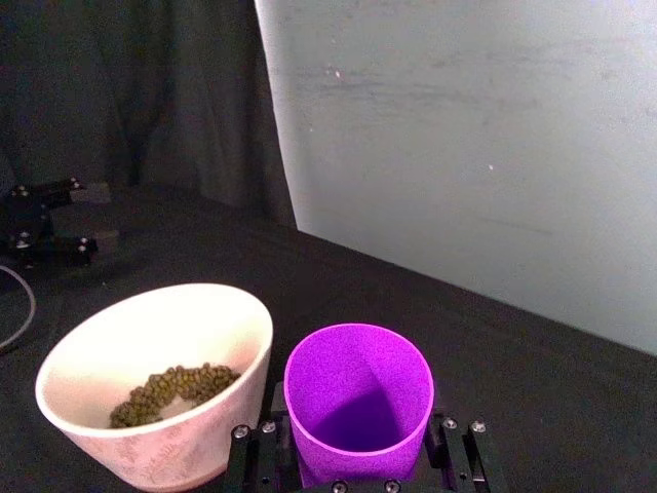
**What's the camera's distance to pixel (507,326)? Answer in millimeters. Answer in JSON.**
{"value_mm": 354}

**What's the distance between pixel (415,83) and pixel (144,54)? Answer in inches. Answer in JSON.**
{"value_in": 20.9}

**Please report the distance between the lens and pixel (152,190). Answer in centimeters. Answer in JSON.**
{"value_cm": 79.8}

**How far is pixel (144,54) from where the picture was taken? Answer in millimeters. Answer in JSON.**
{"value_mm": 790}

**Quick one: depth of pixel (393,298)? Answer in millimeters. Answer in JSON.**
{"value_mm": 404}

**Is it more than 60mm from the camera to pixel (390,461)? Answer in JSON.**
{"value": true}

